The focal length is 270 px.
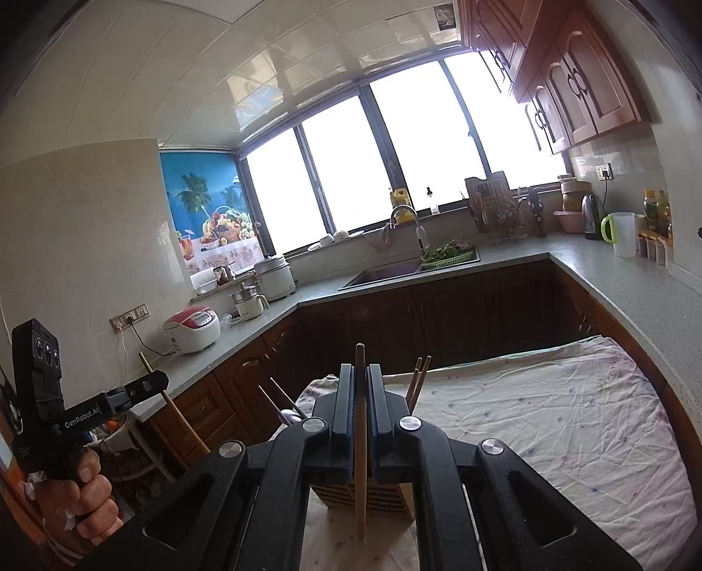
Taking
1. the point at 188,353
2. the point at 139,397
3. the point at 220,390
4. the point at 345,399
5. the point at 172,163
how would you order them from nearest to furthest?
the point at 345,399, the point at 139,397, the point at 220,390, the point at 188,353, the point at 172,163

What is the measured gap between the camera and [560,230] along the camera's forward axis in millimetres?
1248

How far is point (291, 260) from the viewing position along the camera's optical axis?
223.0 cm

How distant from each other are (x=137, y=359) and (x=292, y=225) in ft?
5.563

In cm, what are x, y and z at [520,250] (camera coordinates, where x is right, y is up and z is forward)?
(80.8, 25.2, 114.8)

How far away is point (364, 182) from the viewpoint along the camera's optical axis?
195.6 cm

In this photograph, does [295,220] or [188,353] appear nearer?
[188,353]

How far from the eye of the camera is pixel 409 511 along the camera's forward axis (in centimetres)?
26.2

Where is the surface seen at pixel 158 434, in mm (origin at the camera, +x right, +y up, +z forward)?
(-751, -504, 726)

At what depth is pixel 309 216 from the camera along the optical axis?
2.224 meters

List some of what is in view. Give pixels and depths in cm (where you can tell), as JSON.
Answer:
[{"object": "darker chopstick", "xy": [361, 505]}, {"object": "floral cloth", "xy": [549, 417], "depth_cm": 33.7}]

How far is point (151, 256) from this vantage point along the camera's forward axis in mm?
1282

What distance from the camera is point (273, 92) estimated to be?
4.854 feet

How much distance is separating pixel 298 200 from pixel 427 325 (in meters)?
1.581

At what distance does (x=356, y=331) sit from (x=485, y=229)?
957 millimetres

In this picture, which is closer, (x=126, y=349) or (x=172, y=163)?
(x=126, y=349)

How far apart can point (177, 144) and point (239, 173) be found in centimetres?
74.5

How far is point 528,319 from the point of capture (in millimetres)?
1123
